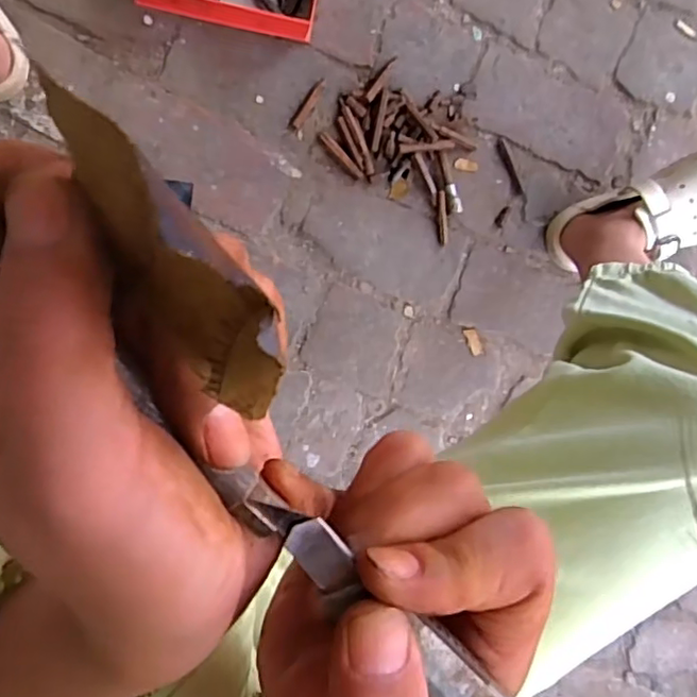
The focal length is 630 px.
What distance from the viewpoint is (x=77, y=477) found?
0.376ft

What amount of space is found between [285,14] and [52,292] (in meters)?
0.731

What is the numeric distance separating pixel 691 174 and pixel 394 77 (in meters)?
0.362

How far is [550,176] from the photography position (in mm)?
831

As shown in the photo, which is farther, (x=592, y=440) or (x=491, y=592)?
(x=592, y=440)

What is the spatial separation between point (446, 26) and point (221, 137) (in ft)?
1.053

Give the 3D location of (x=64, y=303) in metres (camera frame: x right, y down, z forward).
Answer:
(-0.051, -0.008, 0.111)

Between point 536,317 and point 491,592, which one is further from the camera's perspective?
point 536,317

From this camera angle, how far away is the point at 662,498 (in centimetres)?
39.4

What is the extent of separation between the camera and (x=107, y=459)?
0.385 ft

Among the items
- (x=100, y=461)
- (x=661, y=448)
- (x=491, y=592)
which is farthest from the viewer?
(x=661, y=448)

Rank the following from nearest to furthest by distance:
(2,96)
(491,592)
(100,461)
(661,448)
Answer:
(100,461) → (491,592) → (661,448) → (2,96)

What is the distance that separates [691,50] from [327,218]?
549 millimetres

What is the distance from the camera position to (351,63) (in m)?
0.760

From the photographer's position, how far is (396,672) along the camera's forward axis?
14.6 cm

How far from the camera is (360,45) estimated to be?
76.2 cm

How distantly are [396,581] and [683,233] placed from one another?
720mm

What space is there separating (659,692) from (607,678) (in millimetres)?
86

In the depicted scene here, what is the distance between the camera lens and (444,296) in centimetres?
82.4

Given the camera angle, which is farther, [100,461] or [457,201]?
[457,201]

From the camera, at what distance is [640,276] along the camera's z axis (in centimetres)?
60.3

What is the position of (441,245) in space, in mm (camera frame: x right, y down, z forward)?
(120, -133, 815)

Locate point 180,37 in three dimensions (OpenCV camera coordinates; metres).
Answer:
(-0.201, -0.371, 0.724)
